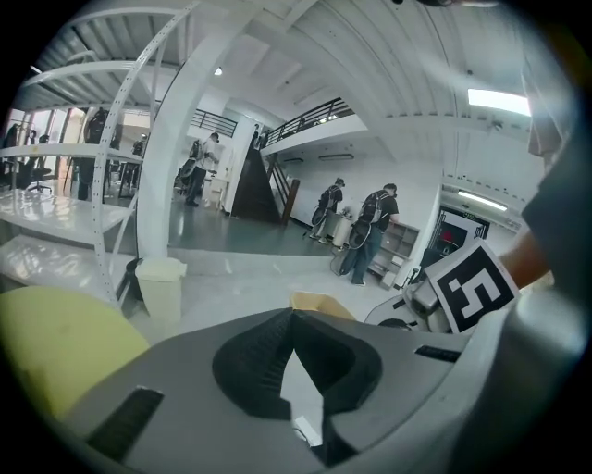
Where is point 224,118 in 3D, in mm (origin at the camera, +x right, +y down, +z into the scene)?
(-3041, -4979, 4526)

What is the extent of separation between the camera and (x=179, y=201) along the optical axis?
273.4 cm

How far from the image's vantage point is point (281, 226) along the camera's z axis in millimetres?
3526

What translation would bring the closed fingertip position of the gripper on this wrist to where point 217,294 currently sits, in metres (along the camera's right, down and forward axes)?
(-0.726, 0.497, 1.023)

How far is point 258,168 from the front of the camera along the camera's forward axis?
4608 mm

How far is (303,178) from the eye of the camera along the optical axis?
4.921m

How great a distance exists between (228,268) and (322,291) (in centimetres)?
122.2

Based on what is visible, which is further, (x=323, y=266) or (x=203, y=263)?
(x=323, y=266)

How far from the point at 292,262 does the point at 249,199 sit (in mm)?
2391

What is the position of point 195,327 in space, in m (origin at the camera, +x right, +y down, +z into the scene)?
(-0.704, 0.649, 0.750)

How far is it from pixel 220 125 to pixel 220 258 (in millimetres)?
6300

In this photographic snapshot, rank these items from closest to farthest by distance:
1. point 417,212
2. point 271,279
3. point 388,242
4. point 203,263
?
point 203,263, point 271,279, point 417,212, point 388,242

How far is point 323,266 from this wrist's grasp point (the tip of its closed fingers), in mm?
2343

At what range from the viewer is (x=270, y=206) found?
391.6cm

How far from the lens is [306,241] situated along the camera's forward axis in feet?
9.525

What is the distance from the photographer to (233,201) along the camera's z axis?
2.852 m

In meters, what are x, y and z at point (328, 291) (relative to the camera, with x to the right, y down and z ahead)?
(0.463, 0.778, 1.835)

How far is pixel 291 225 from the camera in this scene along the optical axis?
398.9cm

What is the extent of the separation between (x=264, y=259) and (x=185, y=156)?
19.511 feet

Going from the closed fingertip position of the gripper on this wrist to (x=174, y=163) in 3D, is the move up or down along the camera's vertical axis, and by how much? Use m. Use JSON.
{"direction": "up", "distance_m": 0.609}

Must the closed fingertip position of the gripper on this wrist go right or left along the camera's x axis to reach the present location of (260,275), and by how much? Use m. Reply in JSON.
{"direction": "left", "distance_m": 0.452}

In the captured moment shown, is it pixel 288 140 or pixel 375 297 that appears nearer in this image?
pixel 375 297

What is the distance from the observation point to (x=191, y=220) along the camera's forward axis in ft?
6.095

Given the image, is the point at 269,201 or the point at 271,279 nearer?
the point at 271,279

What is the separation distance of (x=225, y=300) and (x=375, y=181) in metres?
3.719

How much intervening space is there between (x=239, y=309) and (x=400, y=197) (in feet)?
11.432

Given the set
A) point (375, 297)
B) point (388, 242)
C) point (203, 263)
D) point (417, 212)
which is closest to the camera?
point (203, 263)
